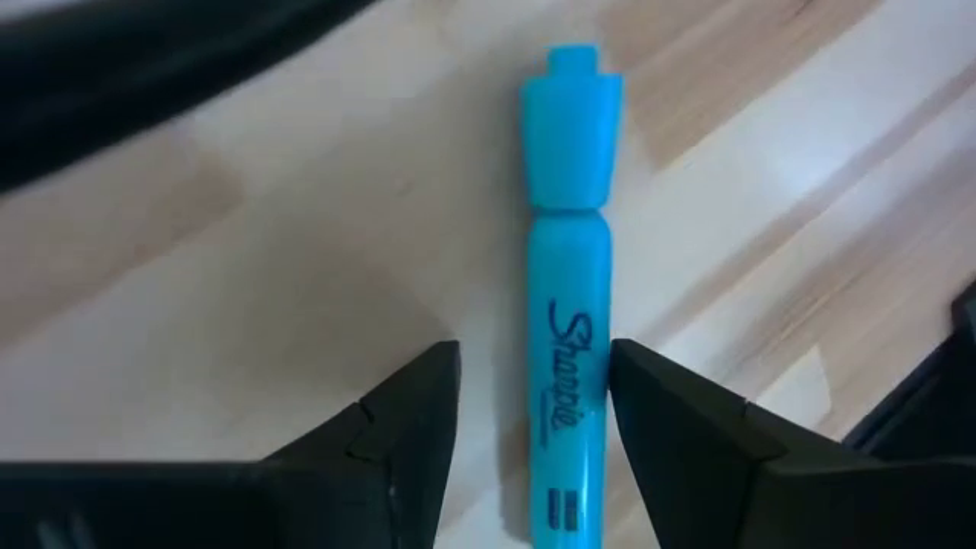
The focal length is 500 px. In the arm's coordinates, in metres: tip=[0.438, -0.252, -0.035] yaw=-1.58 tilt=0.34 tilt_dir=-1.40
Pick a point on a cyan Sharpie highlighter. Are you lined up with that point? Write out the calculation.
Cyan Sharpie highlighter: pixel (568, 275)
Where the gripper would land: (536, 365)
Offset right in the image: about 0.000 m
Offset up in the image: about 0.024 m
Image right, in the arm's axes = (cos(yaw), sin(yaw)) = (cos(-1.58), sin(-1.58)) = (-0.009, -1.000)
Image up, in the arm's axes = (-sin(yaw), cos(yaw)) = (1.000, -0.009)
Move = offset right * image right + offset up * image up = 0.000 * (-0.009, -1.000) + 0.024 * (1.000, -0.009) = (0.024, 0.000) m
New position = tip + move = (0.438, -0.252) + (0.024, 0.000) = (0.462, -0.252) m
Distance to move = sqrt(0.024^2 + 0.000^2) = 0.024 m
Lined up (within 0.02 m)? 0.024 >= 0.02, so no
